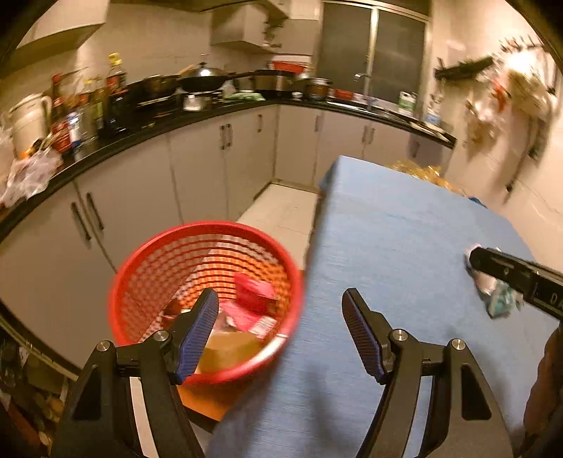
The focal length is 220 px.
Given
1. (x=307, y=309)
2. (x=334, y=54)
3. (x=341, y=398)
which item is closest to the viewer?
(x=341, y=398)

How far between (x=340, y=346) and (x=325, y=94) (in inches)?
79.60

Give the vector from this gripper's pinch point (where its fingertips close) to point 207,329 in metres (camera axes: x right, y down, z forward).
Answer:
(-0.035, 0.011, -0.038)

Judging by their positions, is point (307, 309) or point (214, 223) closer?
point (307, 309)

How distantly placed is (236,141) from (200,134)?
33.1 cm

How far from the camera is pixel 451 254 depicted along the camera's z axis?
27.6 centimetres

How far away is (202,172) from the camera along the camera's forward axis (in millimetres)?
936

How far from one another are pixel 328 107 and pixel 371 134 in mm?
375

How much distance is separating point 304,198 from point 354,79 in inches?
50.62

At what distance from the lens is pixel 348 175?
0.45 meters

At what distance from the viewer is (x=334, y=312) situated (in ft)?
0.63

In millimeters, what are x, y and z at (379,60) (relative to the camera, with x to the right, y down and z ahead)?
(956, -1669, 1403)

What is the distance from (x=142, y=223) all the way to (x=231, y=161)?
0.64 metres

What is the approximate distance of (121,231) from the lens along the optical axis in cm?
57.3

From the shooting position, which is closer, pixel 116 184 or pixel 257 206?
pixel 116 184

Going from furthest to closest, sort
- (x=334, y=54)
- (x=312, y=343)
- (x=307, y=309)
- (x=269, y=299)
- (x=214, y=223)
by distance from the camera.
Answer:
(x=334, y=54) > (x=214, y=223) > (x=269, y=299) > (x=307, y=309) > (x=312, y=343)

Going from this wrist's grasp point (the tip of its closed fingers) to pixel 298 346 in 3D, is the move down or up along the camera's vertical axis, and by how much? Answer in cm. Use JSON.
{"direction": "down", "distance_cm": 5.9}

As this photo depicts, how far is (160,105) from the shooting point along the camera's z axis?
0.80 meters

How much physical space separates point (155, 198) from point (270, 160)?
3.834 feet

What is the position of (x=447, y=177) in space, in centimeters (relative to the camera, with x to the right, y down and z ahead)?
(129.5, -43.5, 125.4)

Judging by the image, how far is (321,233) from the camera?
0.29 m

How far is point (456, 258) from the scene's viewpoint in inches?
10.57

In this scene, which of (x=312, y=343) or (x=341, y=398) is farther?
(x=312, y=343)

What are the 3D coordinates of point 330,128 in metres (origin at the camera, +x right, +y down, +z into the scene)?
(0.385, -0.799, 1.477)

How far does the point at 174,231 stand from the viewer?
0.26 m

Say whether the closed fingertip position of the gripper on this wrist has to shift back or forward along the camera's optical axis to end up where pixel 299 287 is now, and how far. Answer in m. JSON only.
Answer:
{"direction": "forward", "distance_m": 0.073}

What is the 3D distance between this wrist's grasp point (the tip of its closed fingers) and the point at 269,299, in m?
0.12
